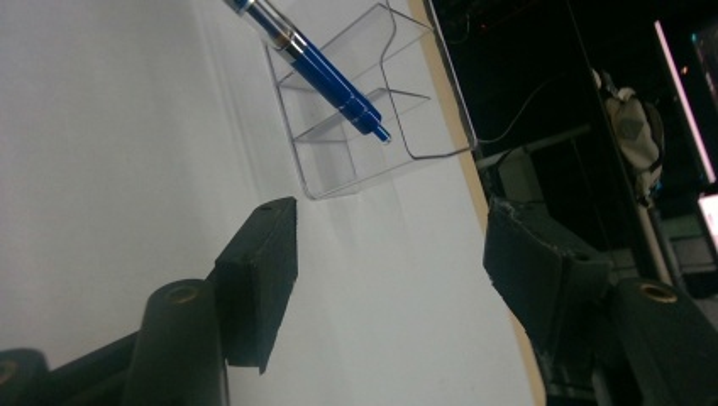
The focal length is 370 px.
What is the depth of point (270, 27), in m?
0.129
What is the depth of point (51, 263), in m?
0.143
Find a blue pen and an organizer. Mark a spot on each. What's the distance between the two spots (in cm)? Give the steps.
Blue pen: at (273, 24), depth ≈ 12.9 cm
Organizer: at (344, 161), depth ≈ 22.6 cm
Gap in the image plane ≈ 4.3 cm
Depth gap = 22.6 - 12.9 = 9.7 cm
Straight-line distance = √(gap in the image plane² + depth gap²) = √(4.3² + 9.7²) = 10.6 cm
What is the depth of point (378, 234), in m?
0.290
